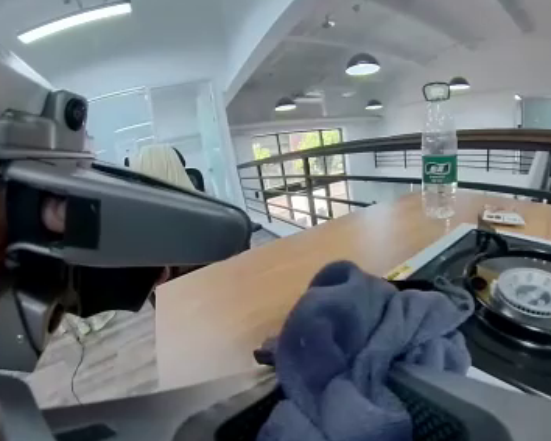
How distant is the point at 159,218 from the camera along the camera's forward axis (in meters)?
0.091

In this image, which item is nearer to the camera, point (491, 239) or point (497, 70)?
point (491, 239)

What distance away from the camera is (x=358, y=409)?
6.0 cm

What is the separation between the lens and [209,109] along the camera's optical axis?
3.551 meters

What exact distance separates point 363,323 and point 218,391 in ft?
0.201

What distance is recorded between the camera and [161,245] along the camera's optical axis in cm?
9.3

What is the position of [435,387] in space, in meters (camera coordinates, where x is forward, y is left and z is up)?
(0.054, -0.050, -0.057)

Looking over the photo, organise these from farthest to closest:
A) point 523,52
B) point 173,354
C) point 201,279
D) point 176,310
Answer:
point 523,52 > point 201,279 > point 176,310 > point 173,354

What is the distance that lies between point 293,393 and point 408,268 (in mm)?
176

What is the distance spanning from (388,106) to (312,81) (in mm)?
2255

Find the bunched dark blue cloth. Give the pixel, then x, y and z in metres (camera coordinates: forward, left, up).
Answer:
(358, 335), at (0.082, -0.031, -0.046)

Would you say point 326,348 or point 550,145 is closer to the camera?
point 326,348

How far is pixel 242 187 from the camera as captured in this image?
391.2 cm

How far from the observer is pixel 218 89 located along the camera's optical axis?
3.374 metres

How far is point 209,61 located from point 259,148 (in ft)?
8.950

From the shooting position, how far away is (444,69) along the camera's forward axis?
13.505ft

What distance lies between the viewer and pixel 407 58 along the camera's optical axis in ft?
13.976

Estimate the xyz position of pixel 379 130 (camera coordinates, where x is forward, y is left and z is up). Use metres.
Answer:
(6.277, -2.903, 2.760)
